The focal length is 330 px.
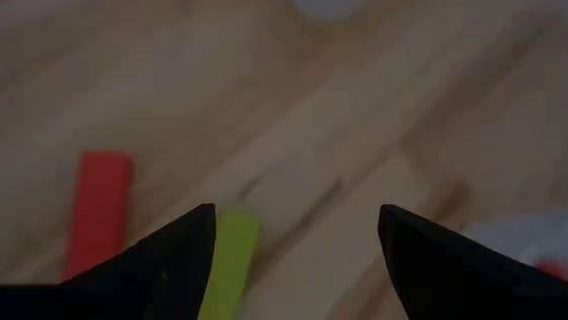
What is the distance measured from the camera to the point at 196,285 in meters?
0.086

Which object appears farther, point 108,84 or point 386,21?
point 386,21

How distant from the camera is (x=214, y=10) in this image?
232 millimetres

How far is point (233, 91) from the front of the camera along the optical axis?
22.4 cm

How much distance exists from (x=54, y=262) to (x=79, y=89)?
0.103 metres

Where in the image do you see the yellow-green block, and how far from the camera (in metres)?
[224, 273], 0.194 metres

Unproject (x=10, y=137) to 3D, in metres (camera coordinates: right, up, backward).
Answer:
(-0.159, 0.013, -0.183)

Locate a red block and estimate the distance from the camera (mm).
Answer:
(96, 214), 178 mm

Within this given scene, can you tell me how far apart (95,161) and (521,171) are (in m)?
0.315

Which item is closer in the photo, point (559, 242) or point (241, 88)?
point (241, 88)

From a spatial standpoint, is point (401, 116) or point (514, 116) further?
point (514, 116)

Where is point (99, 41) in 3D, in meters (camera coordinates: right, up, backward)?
(-0.119, 0.077, -0.207)

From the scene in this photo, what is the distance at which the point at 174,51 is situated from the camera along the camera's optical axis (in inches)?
8.61

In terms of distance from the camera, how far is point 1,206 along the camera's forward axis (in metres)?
0.176

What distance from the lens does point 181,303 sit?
76 mm

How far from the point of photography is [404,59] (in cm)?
26.6

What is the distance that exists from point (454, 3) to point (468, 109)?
97mm

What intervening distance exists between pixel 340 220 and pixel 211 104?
0.117m

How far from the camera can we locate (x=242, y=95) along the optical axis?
22.5 centimetres
